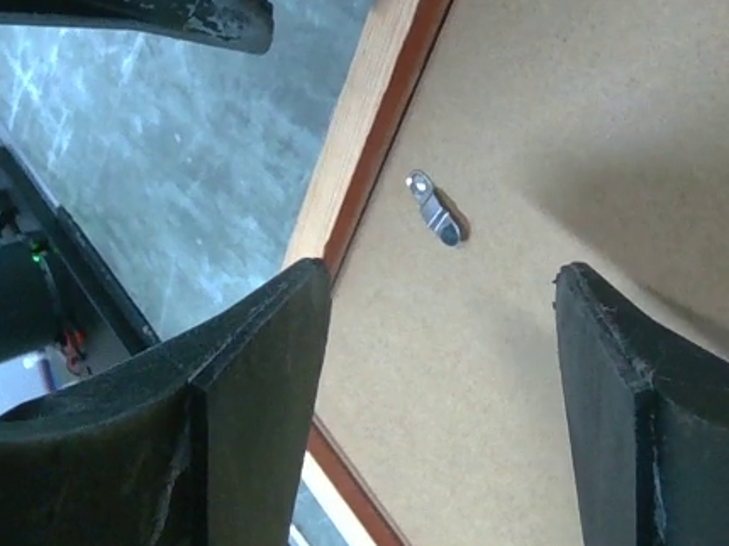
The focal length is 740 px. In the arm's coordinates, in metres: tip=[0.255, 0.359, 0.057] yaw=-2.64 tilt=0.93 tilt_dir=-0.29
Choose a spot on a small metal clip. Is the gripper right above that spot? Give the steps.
Small metal clip: at (445, 222)
Going straight down, the gripper lands at: (545, 237)
Offset right in the picture ≈ -0.030 m
Offset up in the picture ≈ -0.003 m
Picture right, in the arm's axes = (cos(yaw), sin(yaw)) = (cos(-2.64), sin(-2.64)) = (-0.877, -0.481)
Picture up, in the arm's axes = (-sin(yaw), cos(yaw)) = (0.481, -0.877)
Move = offset right × picture right + offset up × picture up = -0.030 × (-0.877, -0.481) + (-0.003) × (0.481, -0.877) = (0.025, 0.017) m
New position = tip + move = (0.255, 0.359) + (0.025, 0.017) = (0.280, 0.376) m
Length of the move = √(0.025² + 0.017²) = 0.030 m
Lined up (within 0.02 m)? 0.030 ≥ 0.02, so no
